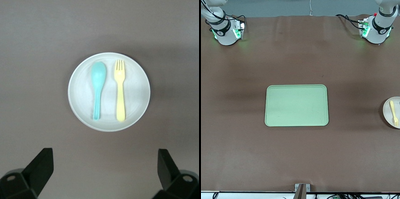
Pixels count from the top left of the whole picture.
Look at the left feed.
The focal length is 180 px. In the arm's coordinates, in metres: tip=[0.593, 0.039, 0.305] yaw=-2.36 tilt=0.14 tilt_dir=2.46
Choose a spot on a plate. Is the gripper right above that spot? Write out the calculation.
Plate: at (135, 89)
Going straight down, the gripper lands at: (110, 90)
Gap right in the picture ≈ 0.061 m
Gap up in the picture ≈ 0.003 m
Picture right, in the arm's axes = (cos(yaw), sin(yaw)) = (cos(-2.36), sin(-2.36)) = (-0.710, -0.704)
Picture up, in the arm's axes = (-sin(yaw), cos(yaw)) = (0.704, -0.710)
Move = gap right × picture right + gap up × picture up = 0.061 × (-0.710, -0.704) + 0.003 × (0.704, -0.710) = (-0.041, -0.045) m
New position = tip + move = (0.593, 0.039) + (-0.041, -0.045) = (0.552, -0.006) m
Length of the move = √((-0.041)² + (-0.045)²) = 0.061 m
Lined up (within 0.02 m)? 0.061 ≥ 0.02, so no
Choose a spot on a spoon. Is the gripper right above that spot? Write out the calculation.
Spoon: at (97, 87)
Going straight down, the gripper lands at: (110, 90)
Gap right in the picture ≈ -0.032 m
Gap up in the picture ≈ 0.013 m
Picture right, in the arm's axes = (cos(yaw), sin(yaw)) = (cos(-2.36), sin(-2.36)) = (-0.710, -0.704)
Picture up, in the arm's axes = (-sin(yaw), cos(yaw)) = (0.704, -0.710)
Move = gap right × picture right + gap up × picture up = -0.032 × (-0.710, -0.704) + 0.013 × (0.704, -0.710) = (0.032, 0.013) m
New position = tip + move = (0.593, 0.039) + (0.032, 0.013) = (0.625, 0.052) m
Length of the move = √(0.032² + 0.013²) = 0.035 m
Lined up (within 0.02 m)? 0.035 ≥ 0.02, so no
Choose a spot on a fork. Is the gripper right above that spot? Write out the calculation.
Fork: at (119, 89)
Going straight down, the gripper lands at: (110, 90)
Gap right in the picture ≈ 0.021 m
Gap up in the picture ≈ 0.003 m
Picture right, in the arm's axes = (cos(yaw), sin(yaw)) = (cos(-2.36), sin(-2.36)) = (-0.710, -0.704)
Picture up, in the arm's axes = (-sin(yaw), cos(yaw)) = (0.704, -0.710)
Move = gap right × picture right + gap up × picture up = 0.021 × (-0.710, -0.704) + 0.003 × (0.704, -0.710) = (-0.013, -0.017) m
New position = tip + move = (0.593, 0.039) + (-0.013, -0.017) = (0.580, 0.022) m
Length of the move = √((-0.013)² + (-0.017)²) = 0.021 m
Lined up (within 0.02 m)? 0.021 ≥ 0.02, so no
